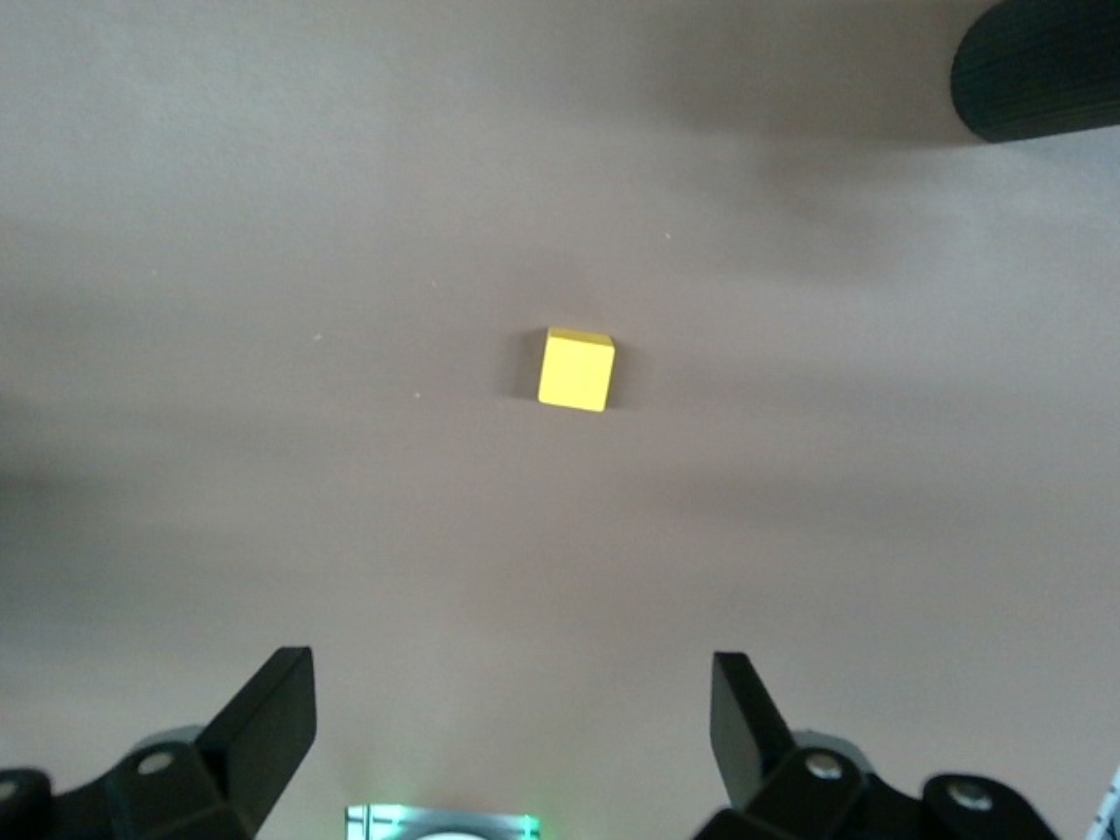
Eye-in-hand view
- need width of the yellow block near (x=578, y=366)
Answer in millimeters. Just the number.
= 50
